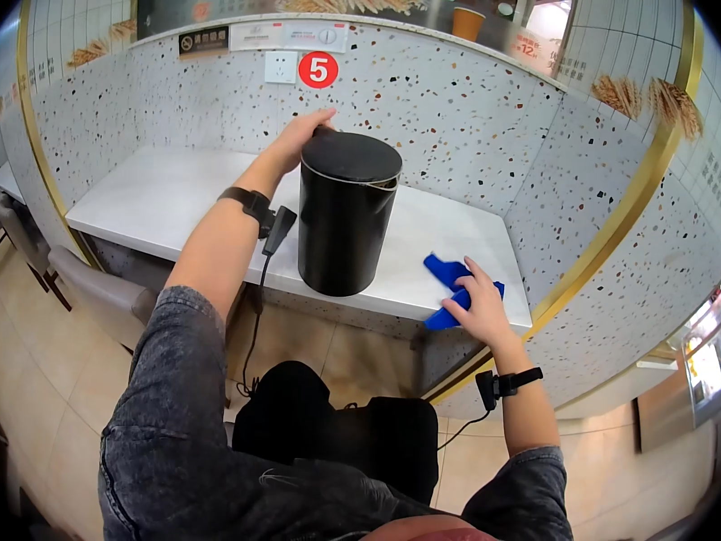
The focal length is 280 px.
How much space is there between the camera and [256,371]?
106.6cm

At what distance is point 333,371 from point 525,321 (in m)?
0.888

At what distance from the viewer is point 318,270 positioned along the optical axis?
0.443 meters

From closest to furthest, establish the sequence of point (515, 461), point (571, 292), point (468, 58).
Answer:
point (515, 461) → point (571, 292) → point (468, 58)

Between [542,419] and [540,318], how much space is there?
0.229 m

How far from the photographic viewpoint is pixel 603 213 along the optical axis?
0.322 m

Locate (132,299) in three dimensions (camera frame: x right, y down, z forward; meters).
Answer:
(-0.429, 0.058, 0.392)

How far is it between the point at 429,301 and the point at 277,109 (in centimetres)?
60.8

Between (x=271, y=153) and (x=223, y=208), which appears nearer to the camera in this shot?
(x=223, y=208)

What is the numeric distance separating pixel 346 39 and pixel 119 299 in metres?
0.722

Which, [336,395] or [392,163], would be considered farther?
[336,395]

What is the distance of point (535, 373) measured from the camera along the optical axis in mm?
367

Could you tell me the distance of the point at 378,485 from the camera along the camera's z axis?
0.380 m

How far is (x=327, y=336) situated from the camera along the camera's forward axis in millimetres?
1312

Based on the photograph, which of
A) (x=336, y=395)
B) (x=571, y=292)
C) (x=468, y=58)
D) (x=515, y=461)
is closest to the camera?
(x=515, y=461)

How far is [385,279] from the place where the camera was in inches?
19.85

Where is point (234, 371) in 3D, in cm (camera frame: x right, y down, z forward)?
(-54.3, 43.9, 105.7)

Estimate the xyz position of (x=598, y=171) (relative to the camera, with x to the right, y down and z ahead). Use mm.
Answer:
(431, -174, 337)

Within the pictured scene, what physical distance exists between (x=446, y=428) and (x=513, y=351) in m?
0.876

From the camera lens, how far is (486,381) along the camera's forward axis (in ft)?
1.365

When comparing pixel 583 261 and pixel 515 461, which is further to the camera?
pixel 583 261

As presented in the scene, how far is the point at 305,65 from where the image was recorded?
52.2 centimetres

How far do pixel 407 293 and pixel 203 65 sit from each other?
31.83 inches
